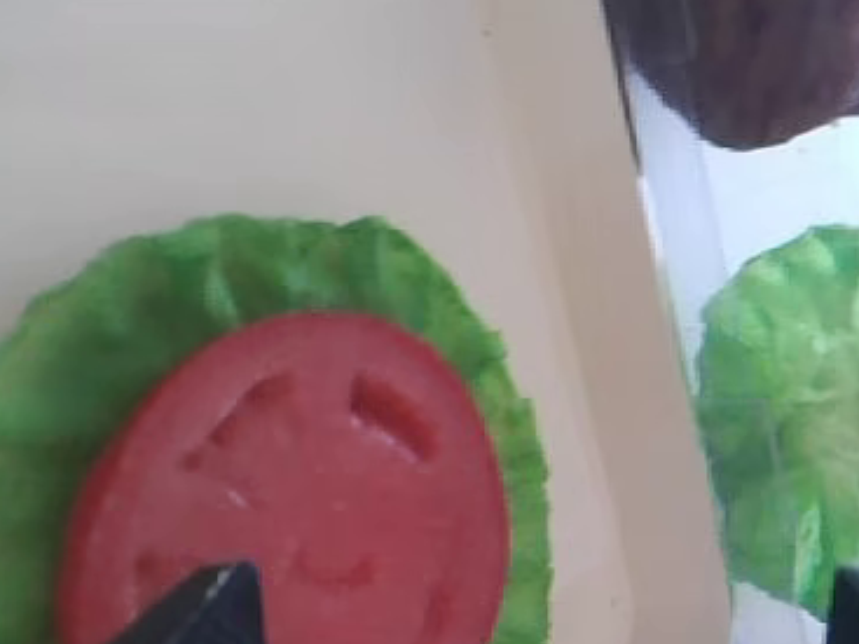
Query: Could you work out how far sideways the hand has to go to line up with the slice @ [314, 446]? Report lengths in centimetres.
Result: left: 3.6 centimetres
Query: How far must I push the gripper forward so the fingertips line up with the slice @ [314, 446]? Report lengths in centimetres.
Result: 6.4 centimetres
